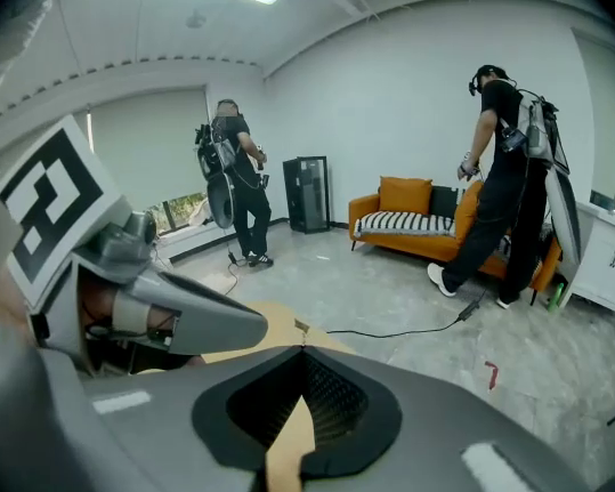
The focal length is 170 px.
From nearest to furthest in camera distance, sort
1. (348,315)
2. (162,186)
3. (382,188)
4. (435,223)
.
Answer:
(348,315), (435,223), (382,188), (162,186)

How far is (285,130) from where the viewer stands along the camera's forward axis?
254.2 centimetres

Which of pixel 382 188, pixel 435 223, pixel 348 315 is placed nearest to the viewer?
pixel 348 315

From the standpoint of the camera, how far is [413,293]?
3.442 feet

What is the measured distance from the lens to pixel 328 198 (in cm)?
234.6

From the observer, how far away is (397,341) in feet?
2.432

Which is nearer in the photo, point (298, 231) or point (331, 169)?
point (331, 169)

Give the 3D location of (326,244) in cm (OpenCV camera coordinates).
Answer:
(22.9, -1.5, 202.8)

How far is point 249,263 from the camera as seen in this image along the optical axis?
1.724 metres

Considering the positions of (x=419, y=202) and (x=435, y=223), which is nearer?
(x=435, y=223)

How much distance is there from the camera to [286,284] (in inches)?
52.90

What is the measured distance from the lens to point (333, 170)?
2260mm

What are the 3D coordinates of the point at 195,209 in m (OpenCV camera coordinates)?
(-1.727, -0.594, 2.392)

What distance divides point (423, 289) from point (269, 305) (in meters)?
1.124

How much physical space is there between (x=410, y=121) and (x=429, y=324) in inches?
71.87

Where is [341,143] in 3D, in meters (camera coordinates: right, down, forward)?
(0.432, -1.306, 2.025)

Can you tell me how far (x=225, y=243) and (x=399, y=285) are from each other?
2393 millimetres

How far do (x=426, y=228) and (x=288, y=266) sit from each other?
1223mm

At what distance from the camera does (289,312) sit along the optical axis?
430 mm

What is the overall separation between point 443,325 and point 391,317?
11.99 inches

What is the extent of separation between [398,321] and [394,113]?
1.944 m

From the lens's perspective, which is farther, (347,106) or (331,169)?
(331,169)

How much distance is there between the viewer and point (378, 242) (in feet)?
4.762
